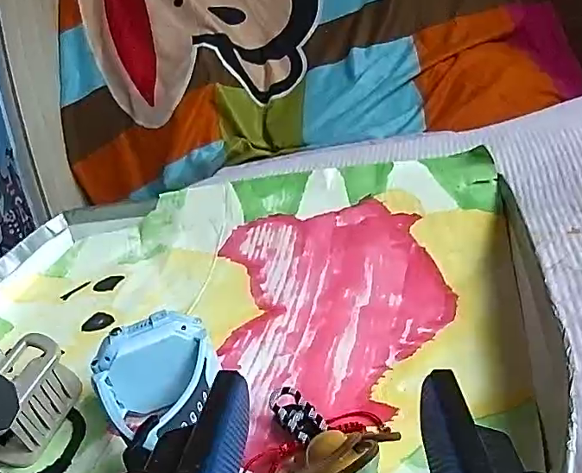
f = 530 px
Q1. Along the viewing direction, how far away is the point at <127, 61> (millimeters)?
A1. The point at <127, 61> sits about 1271mm away.

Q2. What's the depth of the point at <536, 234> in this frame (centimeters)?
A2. 28.0cm from the camera.

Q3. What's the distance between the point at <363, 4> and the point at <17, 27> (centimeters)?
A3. About 89.2cm.

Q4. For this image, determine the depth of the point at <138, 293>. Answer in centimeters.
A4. 33.1cm or so.

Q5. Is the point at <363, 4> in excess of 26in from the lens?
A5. Yes

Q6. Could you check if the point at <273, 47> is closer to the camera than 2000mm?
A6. Yes

